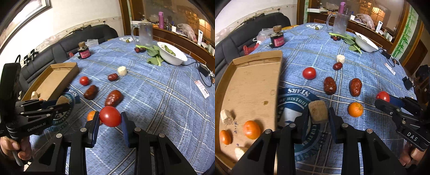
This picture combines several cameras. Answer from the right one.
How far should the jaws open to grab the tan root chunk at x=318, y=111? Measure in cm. 2.5 cm
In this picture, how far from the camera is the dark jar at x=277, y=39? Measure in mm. 249 mm
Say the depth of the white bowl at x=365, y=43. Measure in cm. 29.8 cm
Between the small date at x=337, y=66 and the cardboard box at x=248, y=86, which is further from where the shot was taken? the small date
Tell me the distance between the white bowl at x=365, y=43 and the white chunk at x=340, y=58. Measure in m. 0.196 m
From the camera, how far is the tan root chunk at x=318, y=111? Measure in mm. 105 mm
